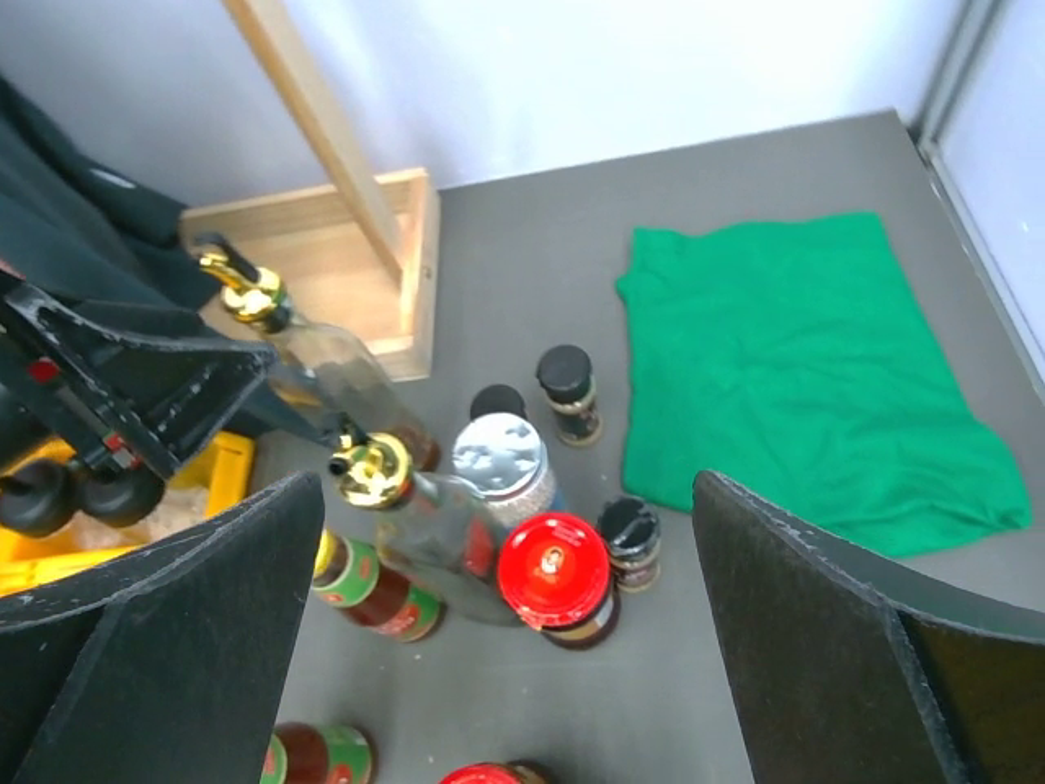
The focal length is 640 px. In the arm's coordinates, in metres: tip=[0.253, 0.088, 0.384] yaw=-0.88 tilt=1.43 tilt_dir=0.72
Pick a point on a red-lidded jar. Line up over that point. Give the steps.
Red-lidded jar: at (552, 570)
Going straight down, the gripper lands at: (620, 693)
Offset right in the image ~ -0.026 m
Offset up in the image ~ 0.050 m
Image right, in the arm's axes = (cos(yaw), sin(yaw)) = (cos(-0.88), sin(-0.88)) = (0.637, -0.771)
Image up, in the arm's axes = (-sin(yaw), cos(yaw)) = (0.771, 0.637)
Move = offset right * image right + offset up * image up = -0.026 * (0.637, -0.771) + 0.050 * (0.771, 0.637) = (0.022, 0.052) m
New position = tip + move = (0.253, 0.088) + (0.022, 0.052) = (0.275, 0.140) m
Length of the move = sqrt(0.022**2 + 0.052**2) = 0.056 m
Lined up before moving (within 0.02 m)? 0.056 >= 0.02, so no
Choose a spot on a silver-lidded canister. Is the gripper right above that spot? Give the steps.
Silver-lidded canister: at (498, 449)
Going straight down, the gripper lands at: (620, 693)
Offset right in the image ~ -0.055 m
Offset up in the image ~ 0.123 m
Image right, in the arm's axes = (cos(yaw), sin(yaw)) = (cos(-0.88), sin(-0.88)) = (0.637, -0.771)
Image up, in the arm's axes = (-sin(yaw), cos(yaw)) = (0.771, 0.637)
Move = offset right * image right + offset up * image up = -0.055 * (0.637, -0.771) + 0.123 * (0.771, 0.637) = (0.060, 0.121) m
New position = tip + move = (0.253, 0.088) + (0.060, 0.121) = (0.313, 0.209) m
Length of the move = sqrt(0.060**2 + 0.121**2) = 0.135 m
Lined up (within 0.02 m)? 0.135 >= 0.02, so no
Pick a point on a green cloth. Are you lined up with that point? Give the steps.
Green cloth: at (792, 374)
Going straight down, the gripper lands at: (620, 693)
Offset right in the image ~ 0.164 m
Offset up in the image ~ 0.235 m
Image right, in the arm's axes = (cos(yaw), sin(yaw)) = (cos(-0.88), sin(-0.88)) = (0.637, -0.771)
Image up, in the arm's axes = (-sin(yaw), cos(yaw)) = (0.771, 0.637)
Move = offset right * image right + offset up * image up = 0.164 * (0.637, -0.771) + 0.235 * (0.771, 0.637) = (0.286, 0.023) m
New position = tip + move = (0.253, 0.088) + (0.286, 0.023) = (0.539, 0.111) m
Length of the move = sqrt(0.286**2 + 0.023**2) = 0.287 m
Lined up (within 0.02 m)? 0.287 >= 0.02, so no
